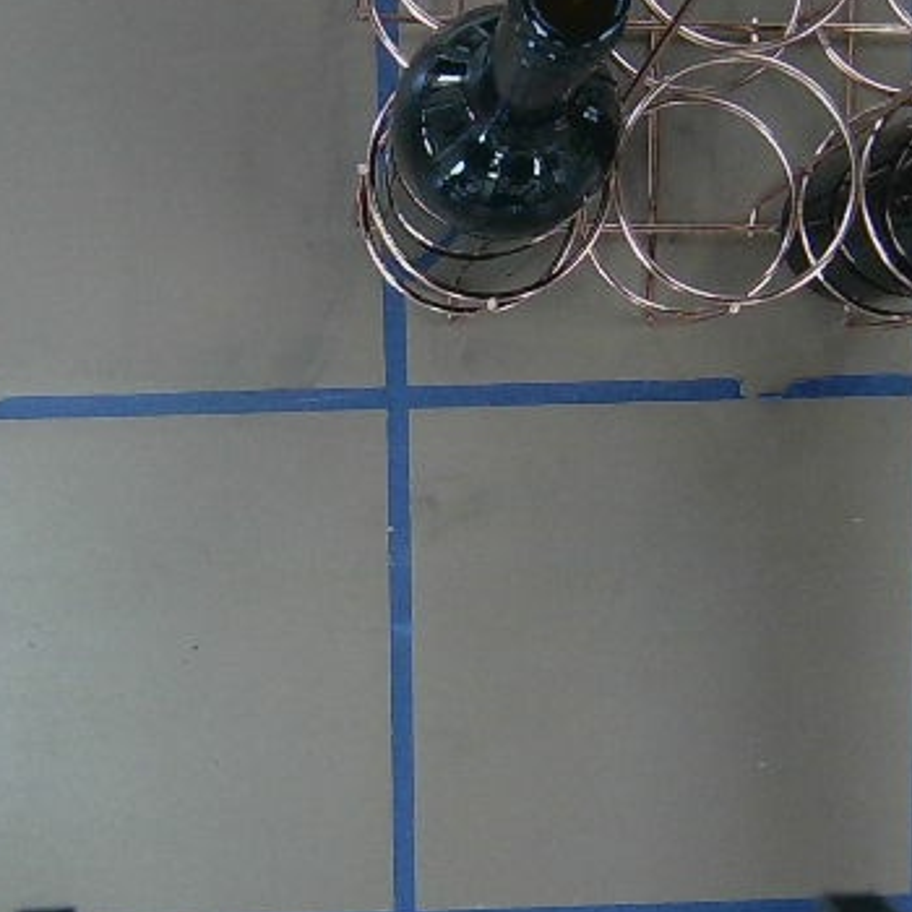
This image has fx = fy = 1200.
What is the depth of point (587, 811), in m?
0.547
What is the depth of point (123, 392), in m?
0.532
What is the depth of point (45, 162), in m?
0.526
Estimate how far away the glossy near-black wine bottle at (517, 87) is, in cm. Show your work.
Actual span ≈ 6.6 cm
Endpoints: (402, 78), (615, 96)
Apparent span = √((615 − 402)² + (96 − 78)²) = 214 px
Depth = focal length × actual span / apparent span = 1200 × 6.6 / 214 = 37.0 cm
